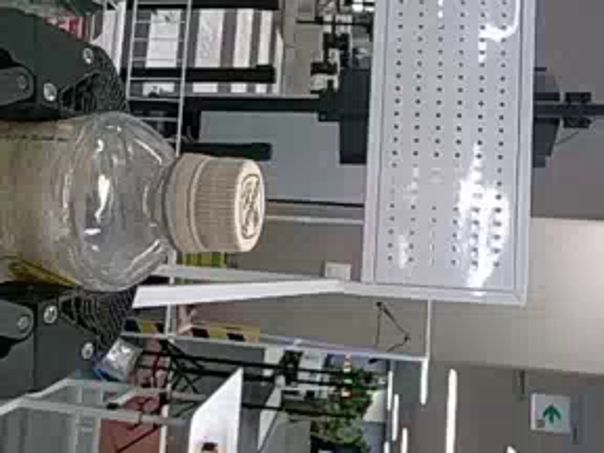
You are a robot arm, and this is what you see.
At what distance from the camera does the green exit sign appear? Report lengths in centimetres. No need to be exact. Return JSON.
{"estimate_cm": 277}
